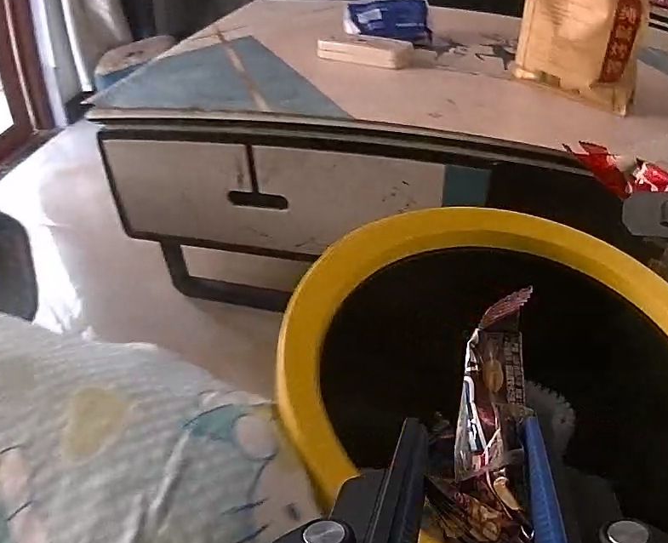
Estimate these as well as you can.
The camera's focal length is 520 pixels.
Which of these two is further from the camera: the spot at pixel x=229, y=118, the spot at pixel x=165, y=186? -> The spot at pixel x=165, y=186
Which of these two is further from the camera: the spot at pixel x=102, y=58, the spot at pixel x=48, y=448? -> The spot at pixel x=102, y=58
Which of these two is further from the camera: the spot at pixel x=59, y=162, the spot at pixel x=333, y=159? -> The spot at pixel x=59, y=162
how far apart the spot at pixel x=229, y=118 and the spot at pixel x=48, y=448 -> 62 centimetres
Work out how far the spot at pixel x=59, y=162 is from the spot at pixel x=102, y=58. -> 39 centimetres
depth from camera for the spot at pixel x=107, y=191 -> 147 centimetres
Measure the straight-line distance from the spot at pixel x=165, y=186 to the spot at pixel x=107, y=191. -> 74 centimetres
